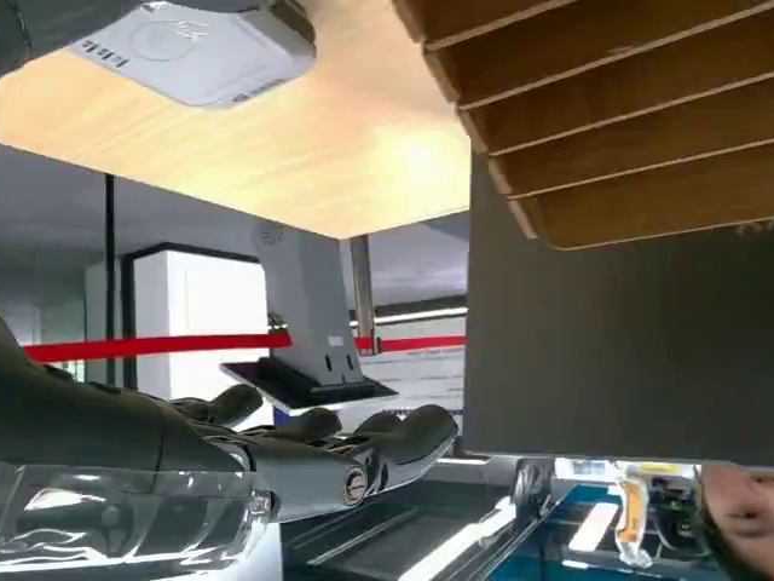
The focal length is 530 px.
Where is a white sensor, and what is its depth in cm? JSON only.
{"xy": [194, 50], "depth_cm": 25.3}
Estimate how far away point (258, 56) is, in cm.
26.2
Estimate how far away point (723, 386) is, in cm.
25.6
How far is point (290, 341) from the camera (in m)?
1.56
